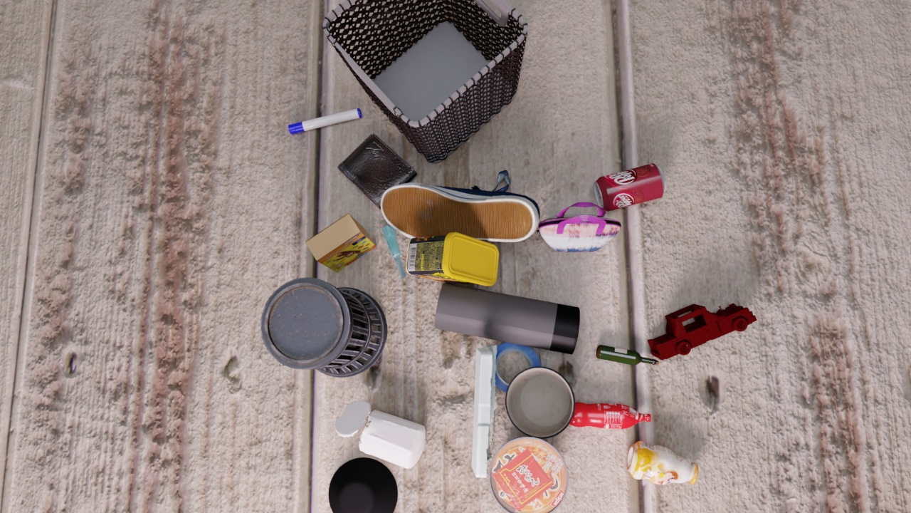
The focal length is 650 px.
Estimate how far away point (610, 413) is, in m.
1.088
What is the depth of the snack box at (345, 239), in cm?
116.1
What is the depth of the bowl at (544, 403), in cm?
109.2
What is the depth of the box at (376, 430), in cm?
112.0
